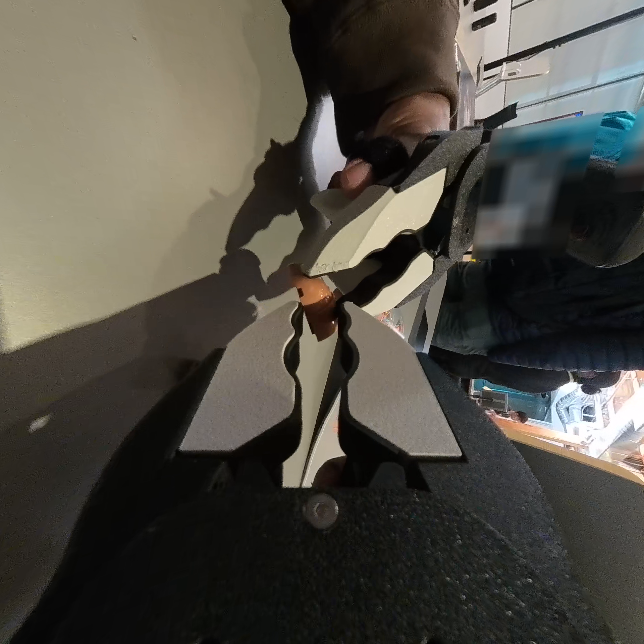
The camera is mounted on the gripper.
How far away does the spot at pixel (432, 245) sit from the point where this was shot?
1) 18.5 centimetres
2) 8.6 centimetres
1

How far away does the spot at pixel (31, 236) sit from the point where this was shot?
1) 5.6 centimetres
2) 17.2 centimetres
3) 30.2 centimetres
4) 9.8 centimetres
4

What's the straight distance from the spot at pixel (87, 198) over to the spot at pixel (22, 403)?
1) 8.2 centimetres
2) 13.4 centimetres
1

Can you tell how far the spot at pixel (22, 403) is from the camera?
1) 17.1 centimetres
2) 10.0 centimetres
2

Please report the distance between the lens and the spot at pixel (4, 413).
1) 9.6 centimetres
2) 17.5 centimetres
1

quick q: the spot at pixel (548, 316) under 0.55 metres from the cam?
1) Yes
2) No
2

